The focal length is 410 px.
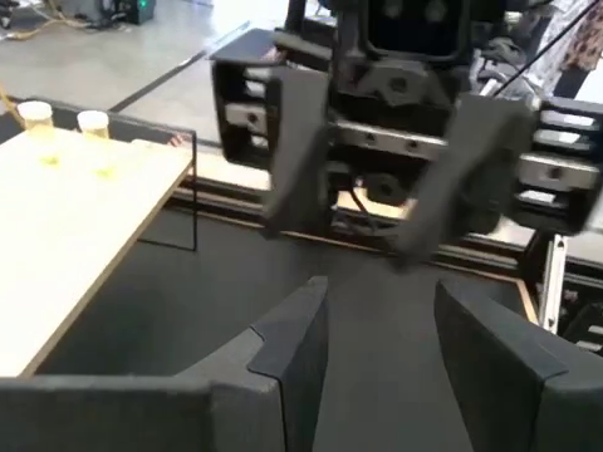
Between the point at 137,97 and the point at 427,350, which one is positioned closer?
the point at 427,350

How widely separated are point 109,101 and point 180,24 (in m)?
2.097

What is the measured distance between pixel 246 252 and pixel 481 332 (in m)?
0.560

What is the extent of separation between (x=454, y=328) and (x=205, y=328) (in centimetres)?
45.6

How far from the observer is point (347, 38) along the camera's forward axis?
18.9 cm

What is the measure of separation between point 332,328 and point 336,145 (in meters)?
0.364

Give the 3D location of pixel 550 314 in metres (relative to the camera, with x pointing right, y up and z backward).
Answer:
(0.367, -0.130, -0.562)

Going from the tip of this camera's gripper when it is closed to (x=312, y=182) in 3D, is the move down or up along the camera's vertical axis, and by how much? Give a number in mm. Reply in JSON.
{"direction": "up", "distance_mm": 37}

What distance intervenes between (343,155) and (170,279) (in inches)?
16.40

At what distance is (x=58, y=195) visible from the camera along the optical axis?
43.2 centimetres

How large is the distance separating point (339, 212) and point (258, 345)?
0.631 metres

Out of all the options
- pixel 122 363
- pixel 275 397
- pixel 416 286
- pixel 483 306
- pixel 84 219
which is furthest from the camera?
pixel 416 286

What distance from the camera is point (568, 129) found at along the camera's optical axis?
0.522 feet

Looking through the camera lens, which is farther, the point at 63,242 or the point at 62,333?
the point at 63,242

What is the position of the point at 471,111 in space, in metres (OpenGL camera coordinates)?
(0.067, 0.045, -0.153)

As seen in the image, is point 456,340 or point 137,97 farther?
point 137,97

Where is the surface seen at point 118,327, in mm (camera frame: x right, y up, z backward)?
(-212, -118, -494)

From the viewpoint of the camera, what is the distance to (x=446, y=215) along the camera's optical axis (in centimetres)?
13.9

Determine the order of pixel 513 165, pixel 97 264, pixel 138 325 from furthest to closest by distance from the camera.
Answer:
1. pixel 138 325
2. pixel 97 264
3. pixel 513 165

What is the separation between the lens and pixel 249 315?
1.736 ft

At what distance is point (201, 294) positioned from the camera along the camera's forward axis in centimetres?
54.7

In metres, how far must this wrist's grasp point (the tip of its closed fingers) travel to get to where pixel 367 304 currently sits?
0.472

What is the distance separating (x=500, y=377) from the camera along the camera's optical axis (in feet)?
0.219

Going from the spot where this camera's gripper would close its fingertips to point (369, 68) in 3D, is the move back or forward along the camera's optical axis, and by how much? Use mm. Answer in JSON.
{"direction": "forward", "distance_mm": 78}

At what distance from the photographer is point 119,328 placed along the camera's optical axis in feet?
1.615

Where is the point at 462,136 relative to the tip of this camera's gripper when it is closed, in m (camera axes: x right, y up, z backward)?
(0.041, 0.054, -0.042)

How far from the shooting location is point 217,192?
0.718 meters
